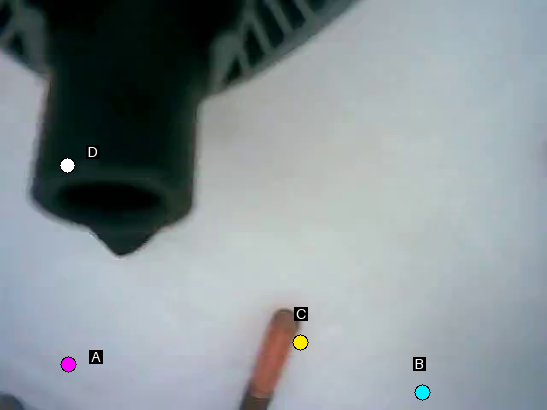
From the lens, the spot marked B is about 21.0 cm away.
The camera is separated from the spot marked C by 21.4 cm.
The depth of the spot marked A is 20.2 cm.
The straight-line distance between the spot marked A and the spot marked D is 18.0 cm.
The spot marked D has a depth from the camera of 6.3 cm.
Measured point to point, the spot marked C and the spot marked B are 7.0 cm apart.
